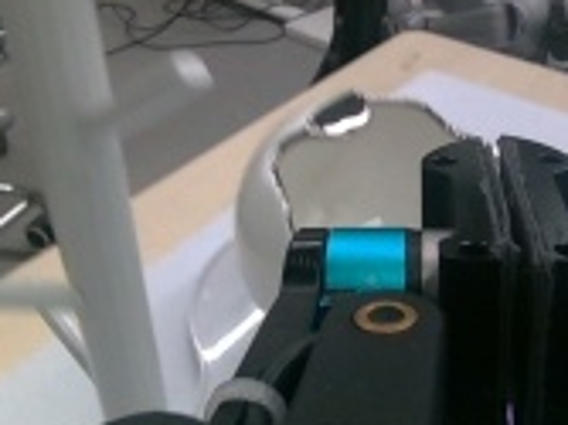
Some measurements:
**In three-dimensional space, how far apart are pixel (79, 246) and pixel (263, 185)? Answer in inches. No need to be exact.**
5 inches.

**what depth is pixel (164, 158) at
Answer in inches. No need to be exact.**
67 inches.

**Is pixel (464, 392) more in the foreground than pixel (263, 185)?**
Yes.

